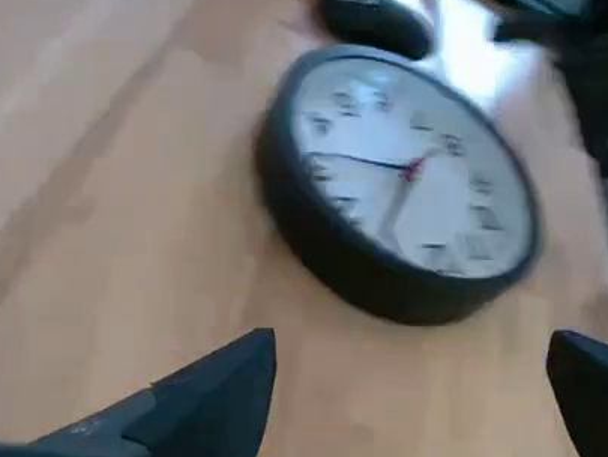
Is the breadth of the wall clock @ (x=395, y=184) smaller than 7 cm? no
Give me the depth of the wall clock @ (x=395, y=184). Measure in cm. about 29 cm
